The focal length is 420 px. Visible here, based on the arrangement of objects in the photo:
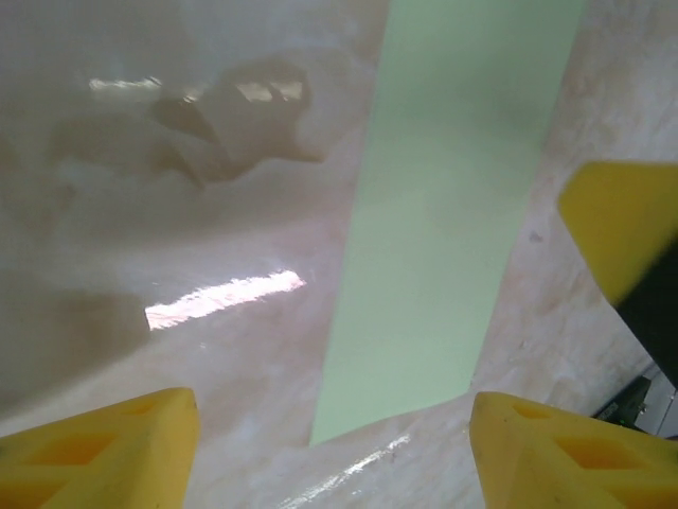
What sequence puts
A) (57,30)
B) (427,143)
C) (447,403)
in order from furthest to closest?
(447,403), (427,143), (57,30)

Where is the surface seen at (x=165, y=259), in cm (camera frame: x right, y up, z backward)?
(-4.1, 0.0, -10.2)

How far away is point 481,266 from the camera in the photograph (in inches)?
7.34

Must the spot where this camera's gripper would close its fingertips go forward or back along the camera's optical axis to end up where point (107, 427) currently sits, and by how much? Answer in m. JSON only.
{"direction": "back", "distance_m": 0.022}

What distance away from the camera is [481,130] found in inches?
6.08

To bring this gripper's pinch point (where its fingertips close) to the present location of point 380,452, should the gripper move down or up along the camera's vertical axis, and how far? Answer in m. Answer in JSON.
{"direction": "down", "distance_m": 0.056}

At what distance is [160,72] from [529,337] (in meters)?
0.235

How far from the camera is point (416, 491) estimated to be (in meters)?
0.228

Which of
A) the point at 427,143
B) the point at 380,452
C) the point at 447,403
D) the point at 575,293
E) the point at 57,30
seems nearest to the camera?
the point at 57,30

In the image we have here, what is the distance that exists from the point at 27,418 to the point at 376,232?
10.7cm

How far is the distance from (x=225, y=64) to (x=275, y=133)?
0.020 metres

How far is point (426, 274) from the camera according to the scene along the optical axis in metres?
0.165

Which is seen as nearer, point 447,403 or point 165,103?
point 165,103

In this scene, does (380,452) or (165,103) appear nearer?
(165,103)

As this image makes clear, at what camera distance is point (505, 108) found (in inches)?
6.21

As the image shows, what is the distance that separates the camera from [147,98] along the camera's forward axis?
0.088 metres

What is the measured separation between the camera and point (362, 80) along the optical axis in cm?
11.7

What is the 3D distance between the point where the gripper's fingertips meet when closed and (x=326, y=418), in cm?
7.3

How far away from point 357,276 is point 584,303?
212mm

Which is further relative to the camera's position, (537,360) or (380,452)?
(537,360)

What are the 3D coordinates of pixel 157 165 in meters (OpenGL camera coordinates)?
(-0.039, 0.021, -0.093)

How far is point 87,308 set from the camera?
0.096 m

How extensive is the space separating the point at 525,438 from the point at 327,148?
0.279ft

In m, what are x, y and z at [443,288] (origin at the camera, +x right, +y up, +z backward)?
(0.047, -0.013, -0.175)

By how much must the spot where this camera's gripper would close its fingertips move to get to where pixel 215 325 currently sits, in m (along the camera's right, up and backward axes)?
(-0.034, 0.015, -0.024)

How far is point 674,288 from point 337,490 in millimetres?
154

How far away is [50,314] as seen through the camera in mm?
91
